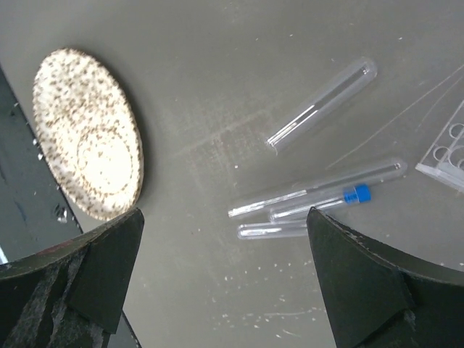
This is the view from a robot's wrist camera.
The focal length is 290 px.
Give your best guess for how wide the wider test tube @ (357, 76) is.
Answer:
1.8 cm
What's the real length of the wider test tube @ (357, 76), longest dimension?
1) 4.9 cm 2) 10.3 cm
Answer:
2
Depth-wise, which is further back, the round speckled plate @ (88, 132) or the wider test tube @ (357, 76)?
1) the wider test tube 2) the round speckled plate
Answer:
2
